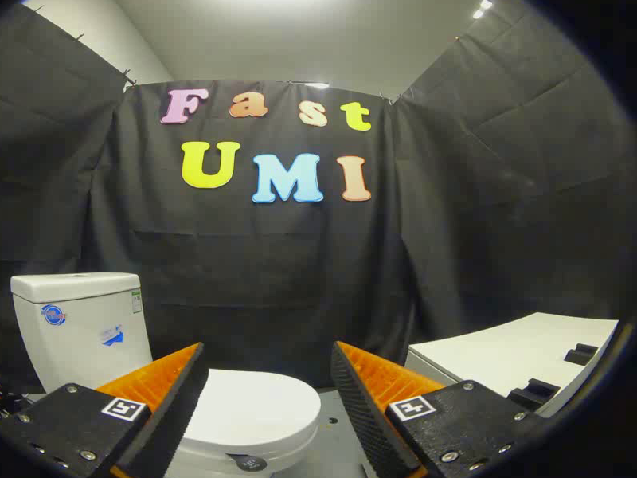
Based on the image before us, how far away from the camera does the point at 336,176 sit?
140.1cm

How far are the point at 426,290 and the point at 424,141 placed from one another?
0.88 m

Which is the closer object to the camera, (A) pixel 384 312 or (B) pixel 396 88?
(A) pixel 384 312

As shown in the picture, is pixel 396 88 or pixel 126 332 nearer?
pixel 126 332

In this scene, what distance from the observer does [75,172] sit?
0.86m

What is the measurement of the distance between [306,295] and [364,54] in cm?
316.2

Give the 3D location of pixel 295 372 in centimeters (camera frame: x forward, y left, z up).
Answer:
(115.1, 8.9, -76.9)

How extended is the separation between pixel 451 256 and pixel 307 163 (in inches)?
35.99

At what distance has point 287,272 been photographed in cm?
122.6

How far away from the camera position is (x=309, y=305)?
48.09 inches

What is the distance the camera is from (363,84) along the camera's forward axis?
2.89 metres

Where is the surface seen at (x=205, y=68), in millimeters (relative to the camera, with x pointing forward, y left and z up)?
(2692, 1490, 2831)

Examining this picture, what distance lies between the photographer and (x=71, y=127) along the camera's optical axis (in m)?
0.78

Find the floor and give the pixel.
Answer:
(329, 469)

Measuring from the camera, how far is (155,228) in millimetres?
1094

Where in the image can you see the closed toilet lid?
(253, 416)

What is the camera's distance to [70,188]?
33.02 inches

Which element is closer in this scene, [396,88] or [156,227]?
[156,227]

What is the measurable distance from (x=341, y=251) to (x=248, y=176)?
0.65 m
